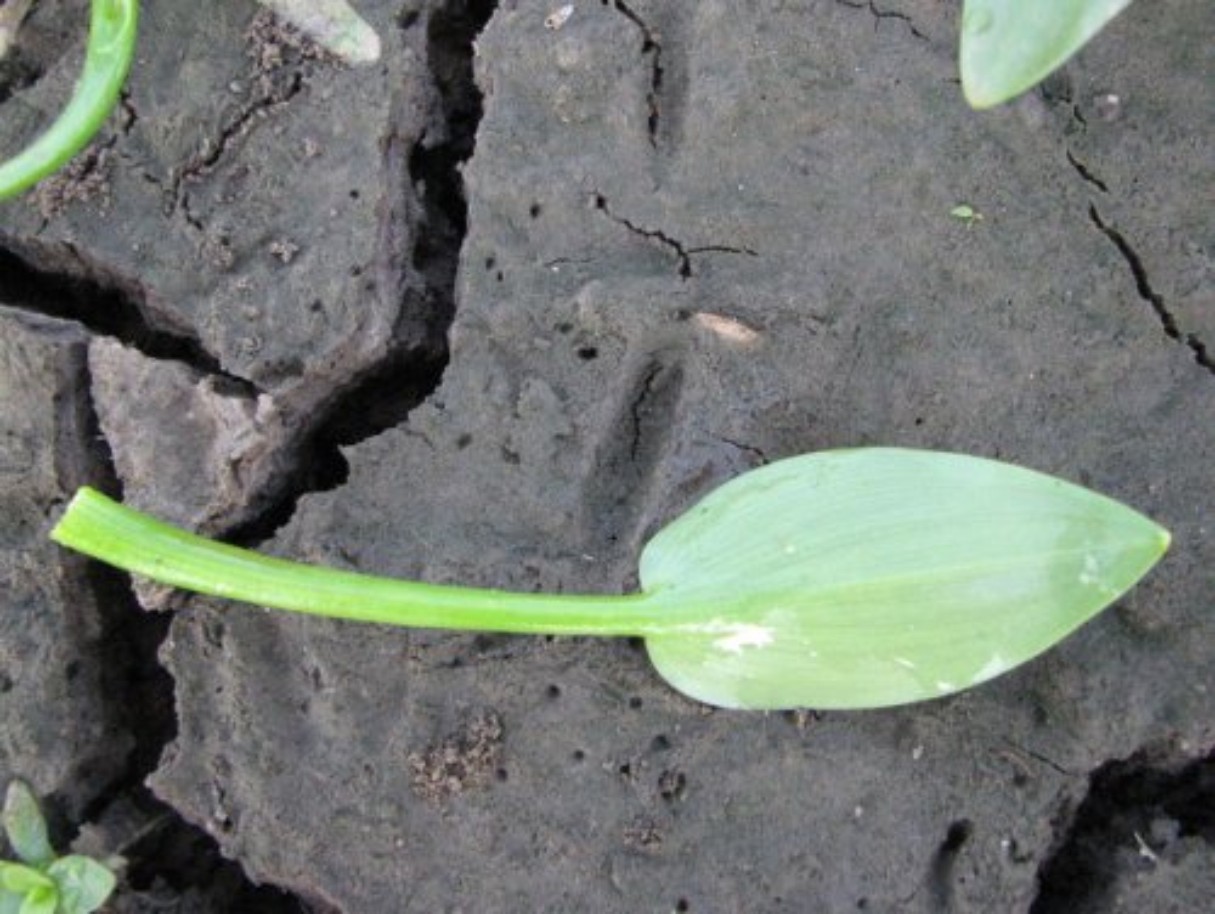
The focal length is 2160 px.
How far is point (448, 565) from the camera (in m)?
0.217
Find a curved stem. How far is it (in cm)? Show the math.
Pixel: (329, 584)
Endpoints: (52, 536), (659, 628)
Size in pixels = √((659 - 52)² + (628 - 536)²) = 614 px
Real size ≈ 5.8 cm
Depth = focal length × real size / size in pixels = 2160 × 5.8 / 614 = 20.4 cm
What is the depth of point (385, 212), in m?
0.230
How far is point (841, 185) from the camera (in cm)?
22.0
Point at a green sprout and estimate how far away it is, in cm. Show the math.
Pixel: (761, 574)
Endpoints: (52, 536), (1160, 555)
Size in pixels = √((1160 - 52)² + (555 - 536)²) = 1108 px
Real size ≈ 10.5 cm
Depth = focal length × real size / size in pixels = 2160 × 10.5 / 1108 = 20.5 cm
